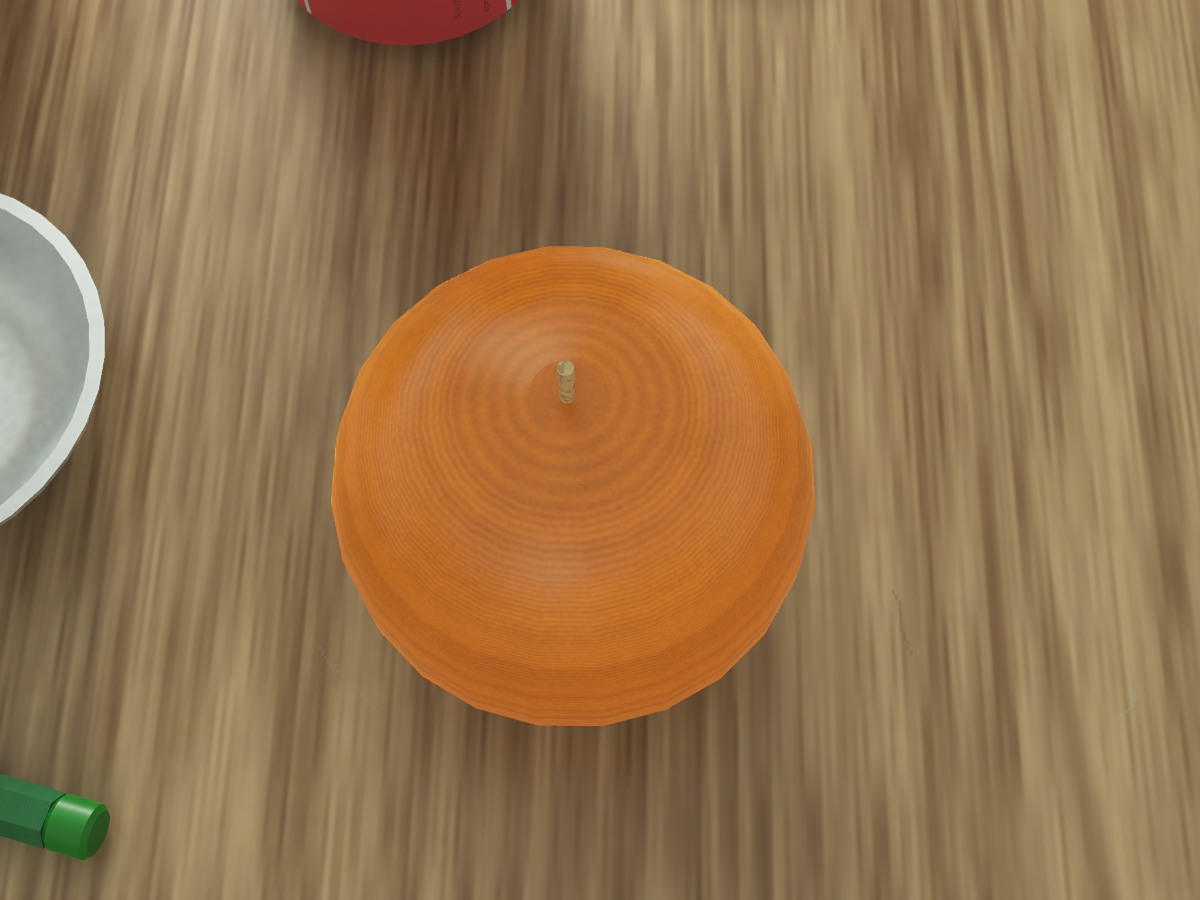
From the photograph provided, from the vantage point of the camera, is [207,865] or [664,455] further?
[207,865]

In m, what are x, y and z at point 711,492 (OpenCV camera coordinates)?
(0.017, 0.007, 0.229)

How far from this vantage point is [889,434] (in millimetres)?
309

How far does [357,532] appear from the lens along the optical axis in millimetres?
241

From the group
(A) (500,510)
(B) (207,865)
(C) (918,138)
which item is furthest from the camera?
(C) (918,138)

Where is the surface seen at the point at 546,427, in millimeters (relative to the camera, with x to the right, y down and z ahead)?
(-8, -3, 226)

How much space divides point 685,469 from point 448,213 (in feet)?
0.408

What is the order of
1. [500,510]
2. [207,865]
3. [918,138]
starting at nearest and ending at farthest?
[500,510], [207,865], [918,138]

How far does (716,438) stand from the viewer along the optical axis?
0.757 feet

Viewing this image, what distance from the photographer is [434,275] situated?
12.72 inches

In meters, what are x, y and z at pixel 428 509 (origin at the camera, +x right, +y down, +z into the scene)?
(-0.026, 0.009, 0.228)

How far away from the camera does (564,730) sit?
286mm

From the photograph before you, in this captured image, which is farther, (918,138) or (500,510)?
(918,138)

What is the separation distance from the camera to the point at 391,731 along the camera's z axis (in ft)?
0.940

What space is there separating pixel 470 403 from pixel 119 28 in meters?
0.176

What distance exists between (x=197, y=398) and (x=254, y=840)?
0.303 feet

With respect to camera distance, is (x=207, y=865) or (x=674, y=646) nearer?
(x=674, y=646)

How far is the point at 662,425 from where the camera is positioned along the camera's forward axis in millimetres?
228

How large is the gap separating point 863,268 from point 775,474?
0.100 meters

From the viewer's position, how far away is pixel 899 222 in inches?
12.88

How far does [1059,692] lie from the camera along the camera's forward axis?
0.288 metres

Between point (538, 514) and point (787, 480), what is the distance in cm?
4.3

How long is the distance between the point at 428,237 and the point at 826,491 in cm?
10.3
